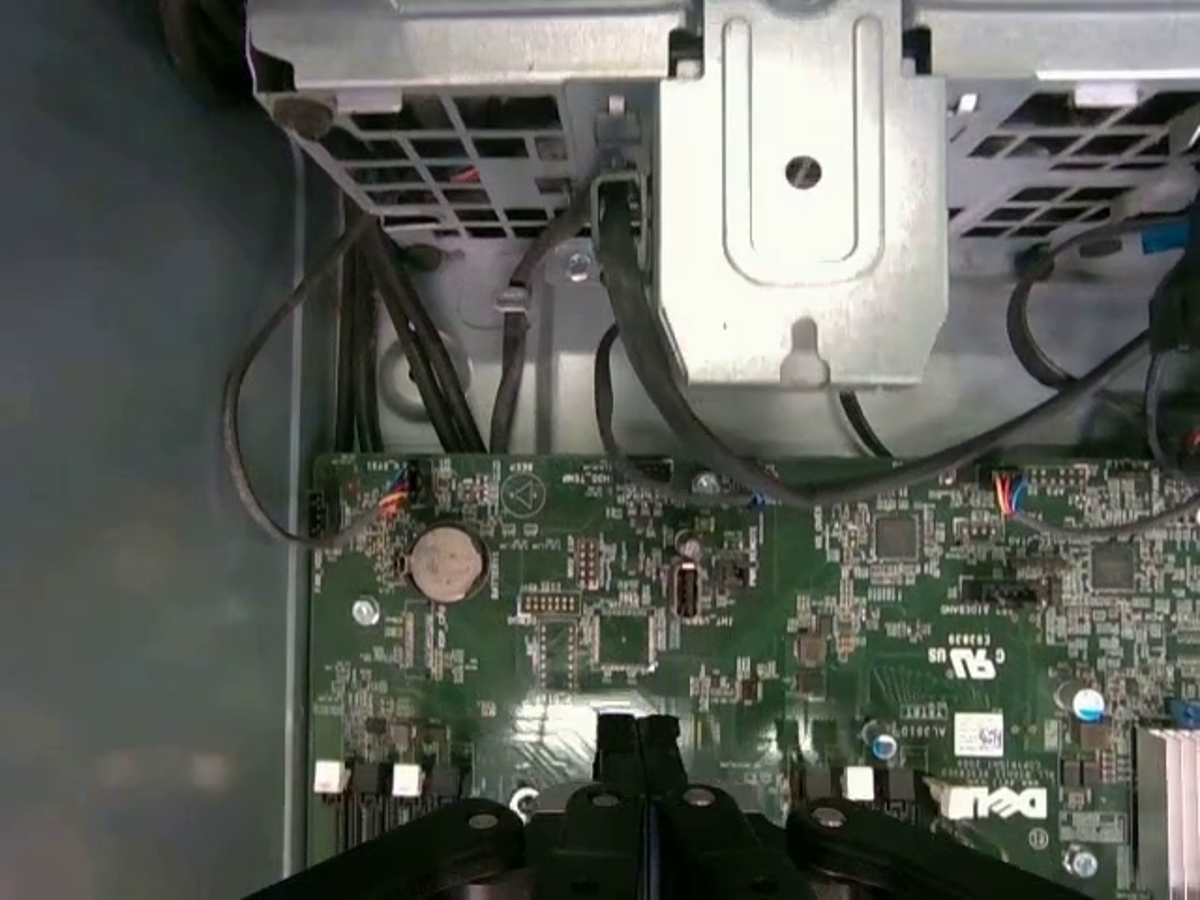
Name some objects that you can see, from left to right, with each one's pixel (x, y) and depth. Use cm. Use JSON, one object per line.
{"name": "black cable", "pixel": [344, 417], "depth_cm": 22.0}
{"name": "black cable", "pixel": [366, 327], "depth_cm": 22.4}
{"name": "black cable", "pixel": [392, 280], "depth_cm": 21.4}
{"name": "green circuit board", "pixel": [480, 630], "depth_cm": 20.6}
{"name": "black cable", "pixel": [576, 216], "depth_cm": 18.9}
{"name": "black cable", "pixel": [647, 355], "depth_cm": 13.6}
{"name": "silver metal bracket", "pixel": [801, 227], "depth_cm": 12.4}
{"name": "black cable", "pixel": [855, 417], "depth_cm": 20.7}
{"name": "black cable", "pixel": [1026, 349], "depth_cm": 19.0}

